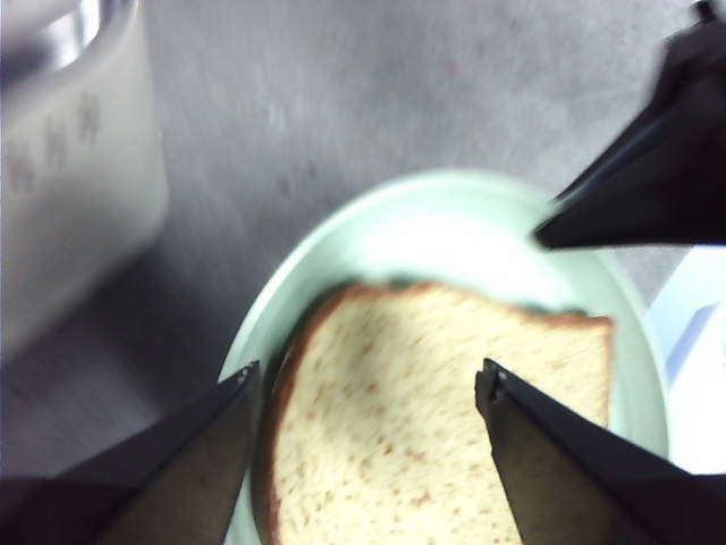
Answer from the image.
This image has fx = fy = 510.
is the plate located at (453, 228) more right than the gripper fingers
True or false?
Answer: True.
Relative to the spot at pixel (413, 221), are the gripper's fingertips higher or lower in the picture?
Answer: The gripper's fingertips are lower in the picture.
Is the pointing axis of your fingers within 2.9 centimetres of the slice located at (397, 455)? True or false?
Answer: False.
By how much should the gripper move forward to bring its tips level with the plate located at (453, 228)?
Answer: 10.9 centimetres or so.
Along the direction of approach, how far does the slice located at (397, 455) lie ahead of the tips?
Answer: 5.0 centimetres forward.
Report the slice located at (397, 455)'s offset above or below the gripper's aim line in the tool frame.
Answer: You'd move 6.7 centimetres down.
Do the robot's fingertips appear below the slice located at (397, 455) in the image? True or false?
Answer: False.
